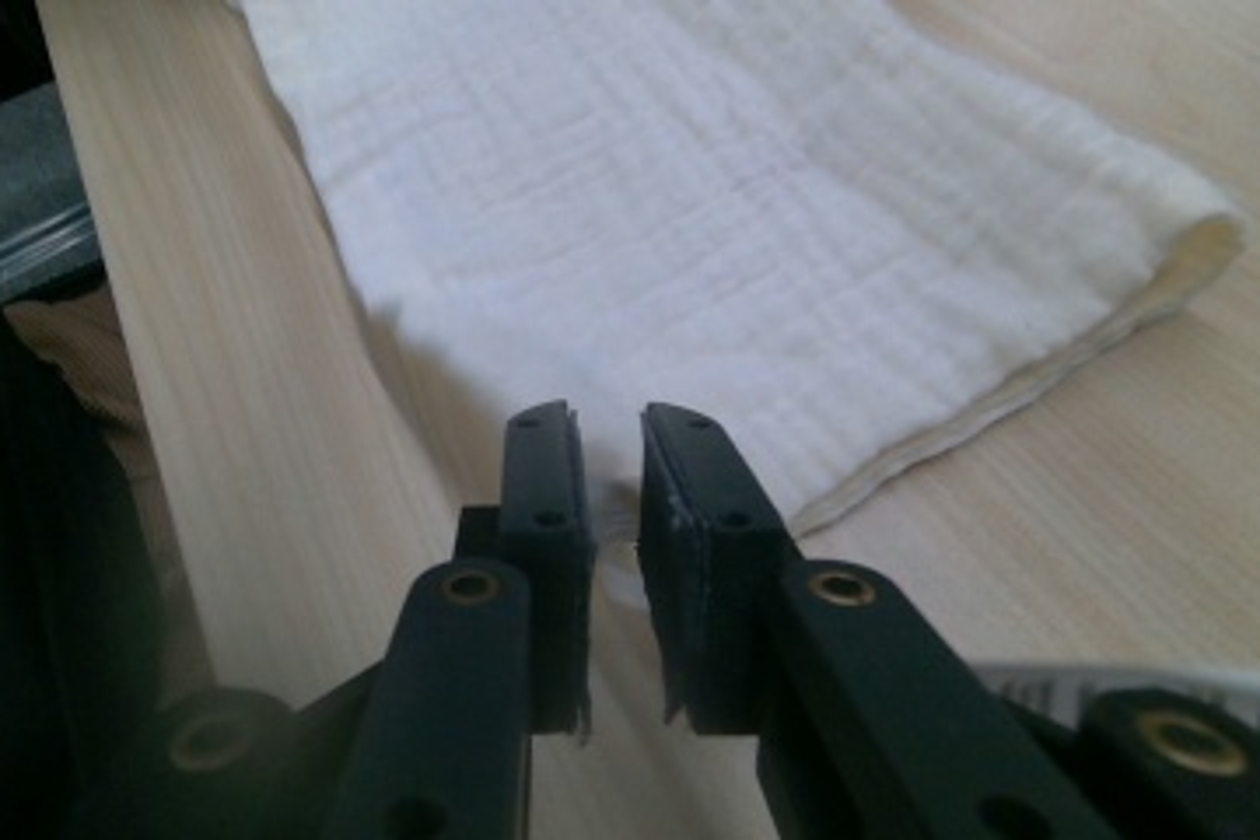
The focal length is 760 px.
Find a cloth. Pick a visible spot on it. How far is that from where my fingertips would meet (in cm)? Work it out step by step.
Where the fingertips would meet: pixel (601, 463), depth ≈ 11.2 cm
Cloth: pixel (747, 194), depth ≈ 17.7 cm
Forward = object depth - fingertip depth = 17.7 - 11.2 = 6.5 cm
Right of the fingertips ≈ 3.9 cm
Down from the fingertips ≈ -5.9 cm
Total distance = √(forward² + right² + down²) = √(6.5² + 3.9² + (-5.9)²) = 9.6 cm
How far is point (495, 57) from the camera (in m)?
0.22
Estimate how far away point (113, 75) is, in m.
0.25
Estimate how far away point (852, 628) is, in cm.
6.2
